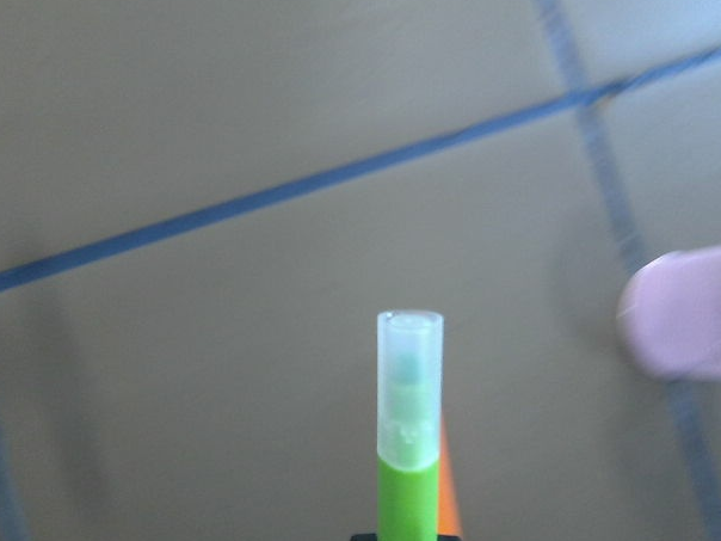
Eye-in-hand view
Q1. From the camera's point of view, is the spot at column 410, row 411 or the spot at column 367, row 299 farther away?
A1. the spot at column 367, row 299

Q2. What distance separates the spot at column 523, row 54 from the camera?
A2. 369 millimeters

Q3. Which object, the spot at column 56, row 459 or the spot at column 418, row 323, has more distance to the camera?
A3. the spot at column 56, row 459

Q4. How far is the spot at column 532, row 160 from where the picture was taken?
A4. 363 millimeters

Q5. Could you estimate how far the spot at column 179, row 84 is from the camera?
A5. 320 millimeters

Q6. Not the pixel distance, the real one: how far is the spot at column 418, row 323 from the spot at column 56, row 459?
A6. 245 millimeters

